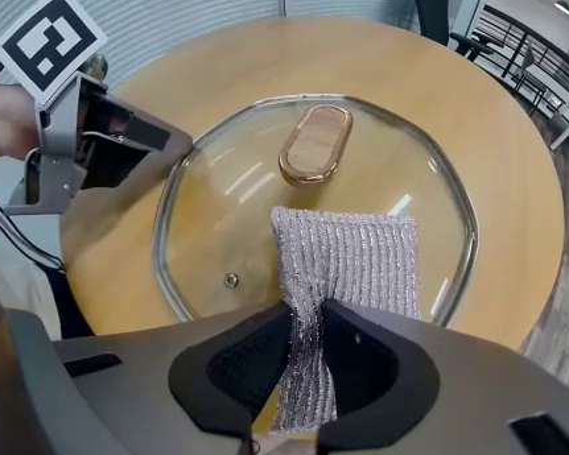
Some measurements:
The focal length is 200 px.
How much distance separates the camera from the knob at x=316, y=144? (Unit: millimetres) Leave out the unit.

110

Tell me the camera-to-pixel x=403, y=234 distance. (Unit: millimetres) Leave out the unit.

115

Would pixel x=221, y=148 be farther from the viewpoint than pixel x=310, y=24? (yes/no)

no

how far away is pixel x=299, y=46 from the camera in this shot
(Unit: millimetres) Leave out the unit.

327

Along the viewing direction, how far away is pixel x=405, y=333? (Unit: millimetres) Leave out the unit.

66

